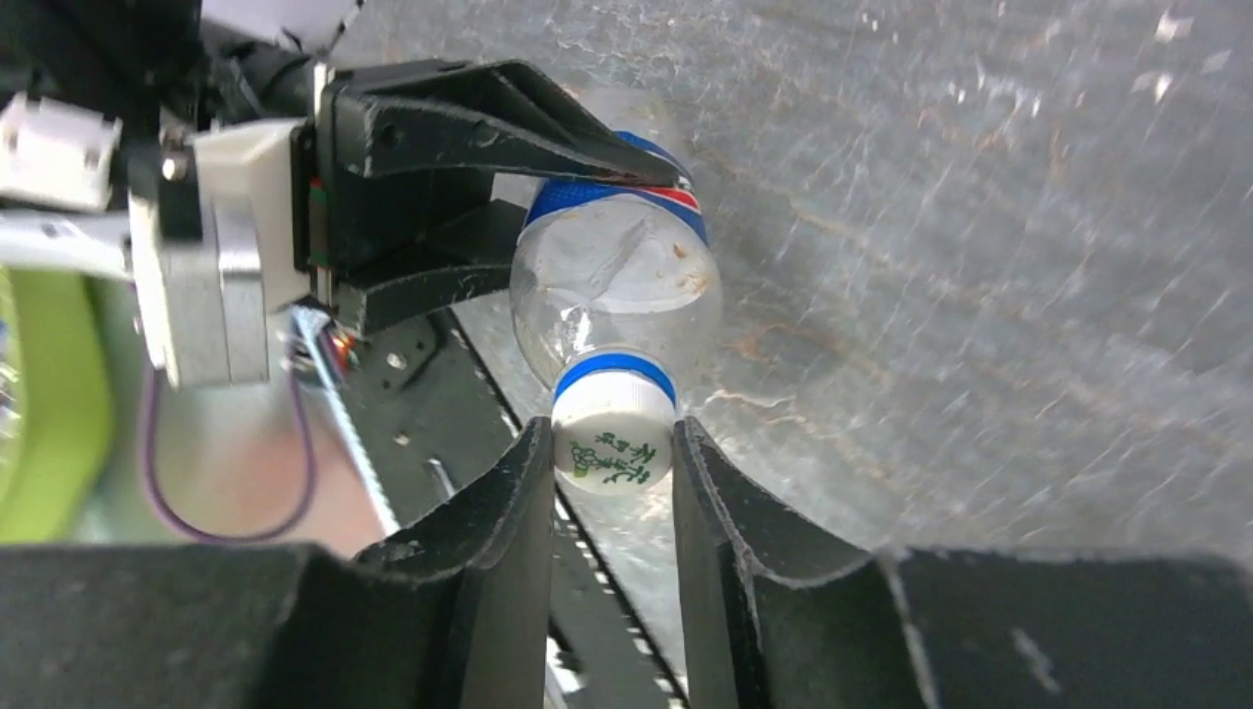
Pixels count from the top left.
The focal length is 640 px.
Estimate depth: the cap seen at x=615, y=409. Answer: 14.4 centimetres
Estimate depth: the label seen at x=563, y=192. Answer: 22.4 centimetres
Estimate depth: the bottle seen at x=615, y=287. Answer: 19.0 centimetres
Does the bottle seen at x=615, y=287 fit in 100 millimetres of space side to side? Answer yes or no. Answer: Yes
